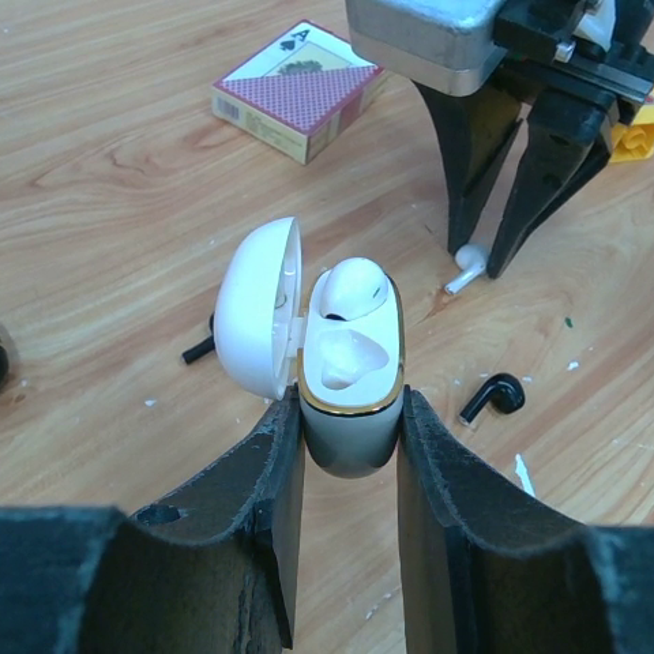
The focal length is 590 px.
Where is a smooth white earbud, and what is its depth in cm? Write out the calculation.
Position in the image: (472, 252)
Endpoints: (461, 289), (477, 244)
Span in the image = sqrt((477 - 461)^2 + (289 - 244)^2) = 48 px
True span: about 2.5 cm
Distance from the camera = focal length * true span / span in the image = 590 * 2.5 / 48 = 30.7 cm
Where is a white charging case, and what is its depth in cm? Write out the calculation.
Position in the image: (348, 353)
Endpoints: (236, 253), (399, 416)
Span in the image = sqrt((399 - 236)^2 + (416 - 253)^2) = 231 px
True span: about 4.8 cm
Distance from the camera = focal length * true span / span in the image = 590 * 4.8 / 231 = 12.3 cm
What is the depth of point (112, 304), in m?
0.264
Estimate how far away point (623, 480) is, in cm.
25.6
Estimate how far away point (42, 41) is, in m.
0.351
